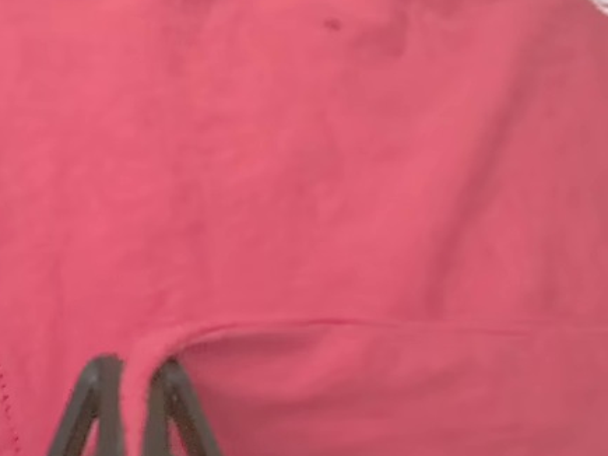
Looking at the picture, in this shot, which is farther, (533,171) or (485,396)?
(533,171)

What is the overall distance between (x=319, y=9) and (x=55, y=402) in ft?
0.577

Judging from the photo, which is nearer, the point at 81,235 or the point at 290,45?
the point at 81,235

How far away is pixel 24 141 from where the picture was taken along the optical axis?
16.3 centimetres

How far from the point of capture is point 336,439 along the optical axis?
0.444 feet

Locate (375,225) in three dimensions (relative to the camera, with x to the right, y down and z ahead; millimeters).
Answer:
(20, 0, 211)

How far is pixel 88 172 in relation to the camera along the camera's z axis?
16.9 cm

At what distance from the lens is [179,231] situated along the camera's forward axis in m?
0.175

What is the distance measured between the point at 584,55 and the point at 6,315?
28.4cm

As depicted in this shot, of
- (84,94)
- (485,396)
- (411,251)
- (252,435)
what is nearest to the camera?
(252,435)

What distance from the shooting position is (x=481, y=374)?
159mm

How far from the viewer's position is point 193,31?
21.8cm

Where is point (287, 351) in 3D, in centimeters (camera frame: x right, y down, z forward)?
(-0.3, 2.3, 12.9)

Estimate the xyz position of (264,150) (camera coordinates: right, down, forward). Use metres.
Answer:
(-0.012, -0.022, 0.206)

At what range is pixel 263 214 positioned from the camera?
0.193 meters

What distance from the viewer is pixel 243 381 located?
4.85 inches

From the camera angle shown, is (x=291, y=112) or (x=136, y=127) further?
(x=291, y=112)

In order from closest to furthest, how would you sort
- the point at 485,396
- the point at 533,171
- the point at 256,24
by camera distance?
1. the point at 485,396
2. the point at 256,24
3. the point at 533,171

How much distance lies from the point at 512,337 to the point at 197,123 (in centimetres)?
9.8

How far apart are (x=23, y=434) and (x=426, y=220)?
0.459 ft

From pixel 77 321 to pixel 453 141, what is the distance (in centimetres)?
15.1

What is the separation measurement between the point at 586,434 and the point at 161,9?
0.542 ft

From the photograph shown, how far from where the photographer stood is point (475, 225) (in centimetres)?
23.5
